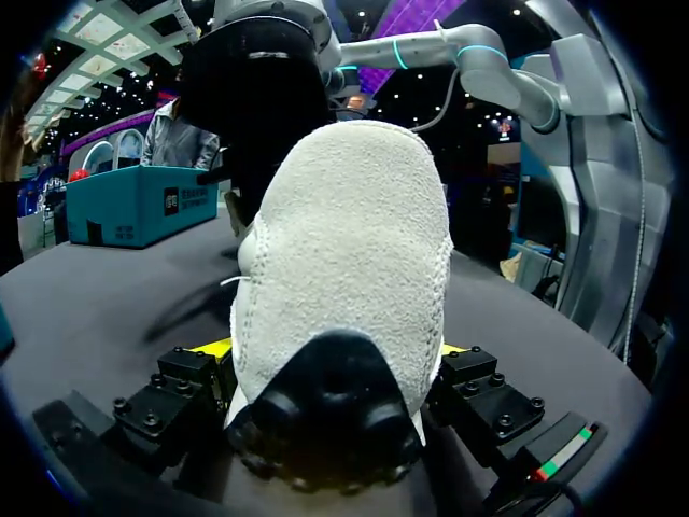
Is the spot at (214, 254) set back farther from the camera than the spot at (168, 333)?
Yes
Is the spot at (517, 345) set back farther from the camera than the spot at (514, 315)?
No
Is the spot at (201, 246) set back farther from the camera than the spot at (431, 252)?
Yes
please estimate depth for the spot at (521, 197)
928 millimetres
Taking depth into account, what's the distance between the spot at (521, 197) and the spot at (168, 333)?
1460 millimetres
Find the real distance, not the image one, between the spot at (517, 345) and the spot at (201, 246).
446 millimetres
